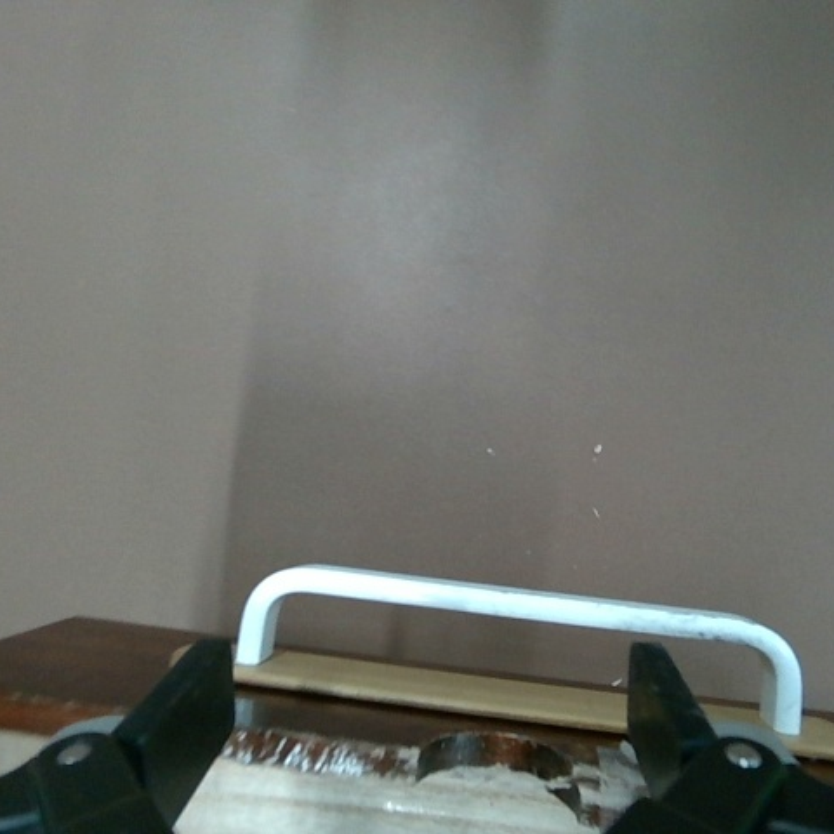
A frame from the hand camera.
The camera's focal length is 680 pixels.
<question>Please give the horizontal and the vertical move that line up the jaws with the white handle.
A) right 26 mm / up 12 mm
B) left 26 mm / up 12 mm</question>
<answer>B)</answer>
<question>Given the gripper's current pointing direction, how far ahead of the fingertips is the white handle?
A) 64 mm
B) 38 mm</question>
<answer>B)</answer>
